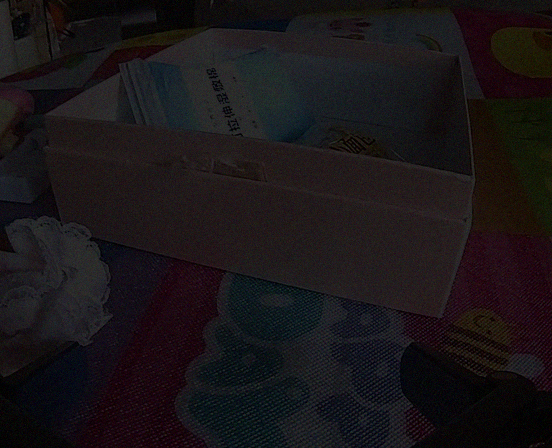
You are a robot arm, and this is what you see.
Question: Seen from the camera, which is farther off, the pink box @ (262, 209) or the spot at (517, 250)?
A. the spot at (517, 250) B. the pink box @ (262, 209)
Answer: A.

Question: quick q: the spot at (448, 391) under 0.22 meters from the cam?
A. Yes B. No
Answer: A.

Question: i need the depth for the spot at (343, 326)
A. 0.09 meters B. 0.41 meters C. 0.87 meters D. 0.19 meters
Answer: D.

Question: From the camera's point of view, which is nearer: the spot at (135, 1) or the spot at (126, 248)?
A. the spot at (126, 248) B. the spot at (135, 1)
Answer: A.

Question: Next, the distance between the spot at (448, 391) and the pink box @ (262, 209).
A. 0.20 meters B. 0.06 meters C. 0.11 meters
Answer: C.

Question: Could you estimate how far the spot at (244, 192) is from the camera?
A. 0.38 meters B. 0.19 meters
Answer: B.

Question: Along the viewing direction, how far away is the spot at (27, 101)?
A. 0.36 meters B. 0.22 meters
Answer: A.

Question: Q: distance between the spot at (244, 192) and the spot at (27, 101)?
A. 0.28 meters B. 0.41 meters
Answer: A.

